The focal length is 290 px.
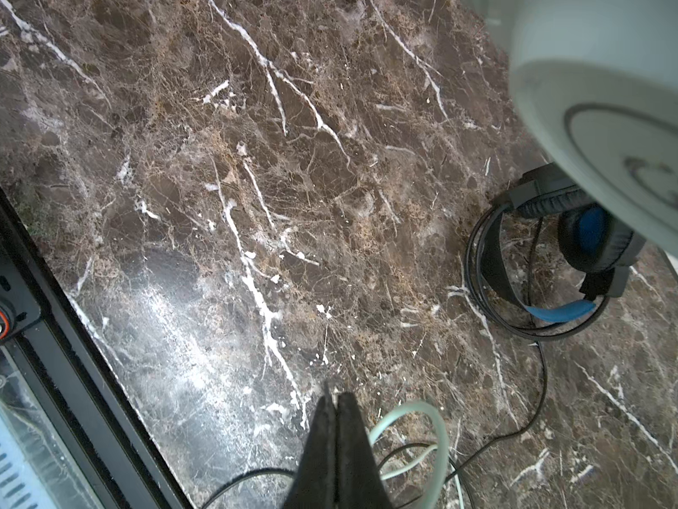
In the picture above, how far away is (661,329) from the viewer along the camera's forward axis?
0.433m

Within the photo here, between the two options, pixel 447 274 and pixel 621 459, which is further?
pixel 621 459

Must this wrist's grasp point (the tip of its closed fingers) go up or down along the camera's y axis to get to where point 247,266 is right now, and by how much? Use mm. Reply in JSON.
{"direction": "up", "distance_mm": 37}

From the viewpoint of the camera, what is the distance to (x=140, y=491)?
0.296m

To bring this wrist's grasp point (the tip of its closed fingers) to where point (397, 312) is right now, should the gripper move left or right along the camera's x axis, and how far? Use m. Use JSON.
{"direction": "right", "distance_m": 0.075}

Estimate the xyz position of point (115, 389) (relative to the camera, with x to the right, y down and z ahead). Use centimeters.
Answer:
(-23.7, 13.3, 30.1)

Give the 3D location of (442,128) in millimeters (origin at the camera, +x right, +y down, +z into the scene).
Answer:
(142, -163, 391)

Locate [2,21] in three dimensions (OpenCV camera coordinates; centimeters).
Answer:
(-36.6, -23.7, 30.5)

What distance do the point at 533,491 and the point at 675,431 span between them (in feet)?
0.818

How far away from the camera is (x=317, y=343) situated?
0.339 meters

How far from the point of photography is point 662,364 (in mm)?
428

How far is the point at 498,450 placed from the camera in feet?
1.214

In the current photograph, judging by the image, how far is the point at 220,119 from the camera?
338 millimetres

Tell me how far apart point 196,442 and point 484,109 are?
536 mm

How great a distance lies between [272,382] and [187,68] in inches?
14.13

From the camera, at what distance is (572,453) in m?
0.389

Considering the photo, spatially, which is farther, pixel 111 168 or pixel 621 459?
pixel 621 459

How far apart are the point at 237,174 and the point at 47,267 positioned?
0.715 ft

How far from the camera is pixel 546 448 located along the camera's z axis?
383 millimetres

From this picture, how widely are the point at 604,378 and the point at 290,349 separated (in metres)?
0.445

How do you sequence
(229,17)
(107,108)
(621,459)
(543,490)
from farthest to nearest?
(621,459)
(543,490)
(229,17)
(107,108)

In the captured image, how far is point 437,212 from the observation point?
1.248 feet

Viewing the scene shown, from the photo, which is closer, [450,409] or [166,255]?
[166,255]

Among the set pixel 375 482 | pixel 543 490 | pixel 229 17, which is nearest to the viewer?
pixel 375 482

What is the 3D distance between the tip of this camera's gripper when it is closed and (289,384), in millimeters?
258

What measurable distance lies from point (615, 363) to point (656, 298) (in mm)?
122

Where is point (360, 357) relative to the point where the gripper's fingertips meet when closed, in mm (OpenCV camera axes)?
(27, 67, 252)
